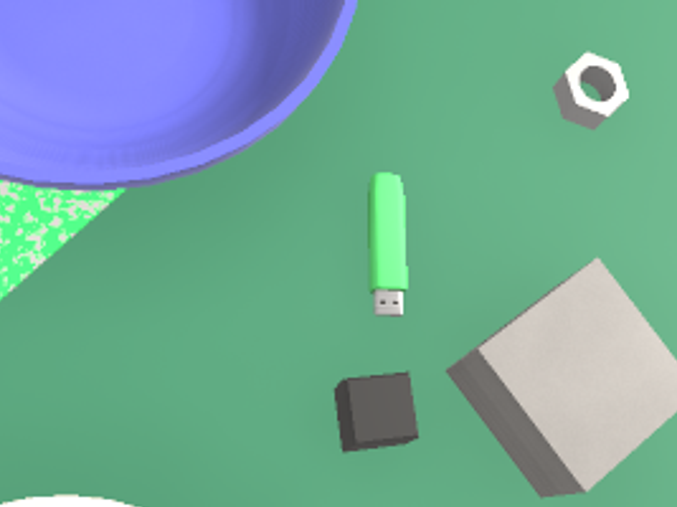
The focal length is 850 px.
1. how far between the plug located at x=386, y=244 and the nut located at x=599, y=82
It's about 95 mm.
2. what depth is the plug located at x=386, y=244 at
Maybe 240 mm.
3. The cube located at x=376, y=411 to the block located at x=574, y=384, how far?
Somewhere around 52 mm.
4. What distance separates the cube located at x=376, y=411 from the camera?
I'd estimate 215 mm.
5. Verify: the nut located at x=599, y=82 has smaller depth from the camera than the surface at x=295, y=467. Write 1 for yes and 0 for no.
0
